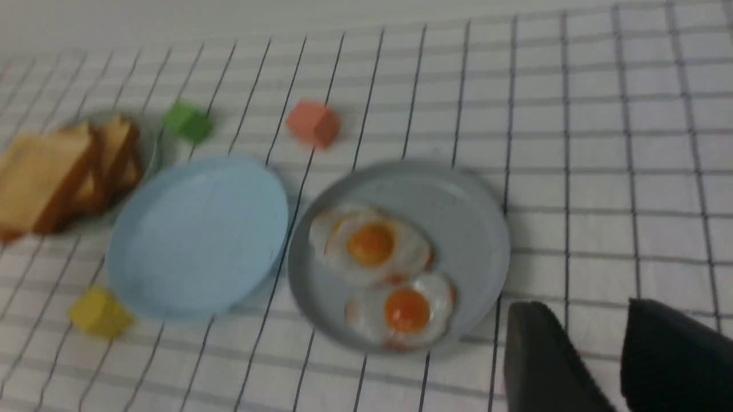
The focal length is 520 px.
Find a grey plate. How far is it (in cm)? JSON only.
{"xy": [431, 195], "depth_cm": 45.6}
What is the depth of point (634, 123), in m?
0.439
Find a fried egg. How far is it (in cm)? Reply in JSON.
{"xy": [395, 313], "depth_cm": 40.3}
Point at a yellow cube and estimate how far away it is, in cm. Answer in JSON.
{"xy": [100, 318], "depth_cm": 44.8}
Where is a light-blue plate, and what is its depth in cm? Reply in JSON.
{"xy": [197, 241], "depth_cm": 50.0}
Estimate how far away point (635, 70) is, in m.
0.466
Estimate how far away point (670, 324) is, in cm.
9.9
